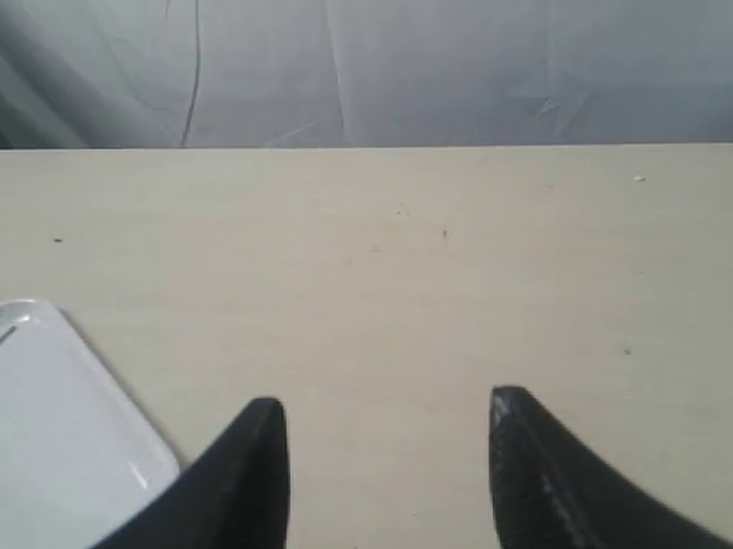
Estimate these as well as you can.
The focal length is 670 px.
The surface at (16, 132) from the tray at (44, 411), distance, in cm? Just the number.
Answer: 79.6
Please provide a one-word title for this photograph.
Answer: Tabletop
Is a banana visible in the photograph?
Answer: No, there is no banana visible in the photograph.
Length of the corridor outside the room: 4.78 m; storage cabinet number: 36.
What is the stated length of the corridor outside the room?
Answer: 4.78 m
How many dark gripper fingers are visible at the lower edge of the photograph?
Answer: Two gripper fingers
